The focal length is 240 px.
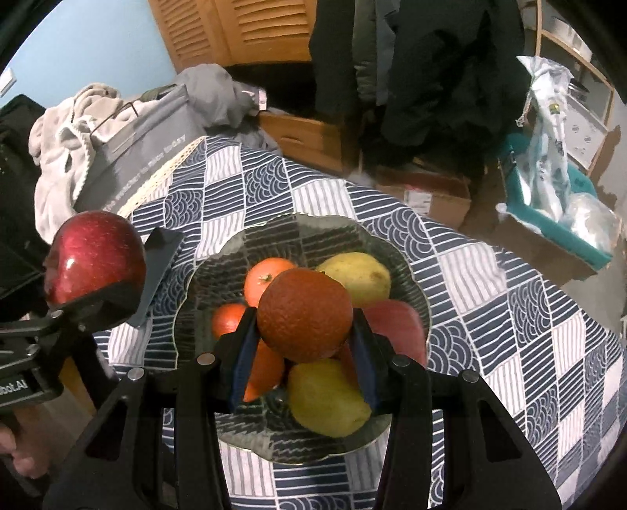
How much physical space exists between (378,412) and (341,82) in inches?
22.25

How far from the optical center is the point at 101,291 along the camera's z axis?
0.277 feet

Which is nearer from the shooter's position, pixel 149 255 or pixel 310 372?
pixel 310 372

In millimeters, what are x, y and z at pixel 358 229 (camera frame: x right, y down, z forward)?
(61, -27, 261)

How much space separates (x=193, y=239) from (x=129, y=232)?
0.763 ft

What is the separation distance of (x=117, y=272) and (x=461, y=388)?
15.7 centimetres

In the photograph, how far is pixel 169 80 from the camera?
74.0cm

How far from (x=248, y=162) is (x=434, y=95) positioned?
376 millimetres

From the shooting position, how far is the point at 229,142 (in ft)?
1.35

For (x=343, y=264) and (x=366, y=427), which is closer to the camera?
(x=366, y=427)

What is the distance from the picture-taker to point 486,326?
189mm

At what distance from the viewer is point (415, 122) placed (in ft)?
1.27

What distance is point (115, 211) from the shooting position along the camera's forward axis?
364 millimetres

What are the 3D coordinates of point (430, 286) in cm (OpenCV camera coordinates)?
(13.5, 3.5, 23.2)

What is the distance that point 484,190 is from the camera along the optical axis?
45.9cm

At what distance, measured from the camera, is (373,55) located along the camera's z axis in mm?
338

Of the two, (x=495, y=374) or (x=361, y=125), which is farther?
(x=361, y=125)
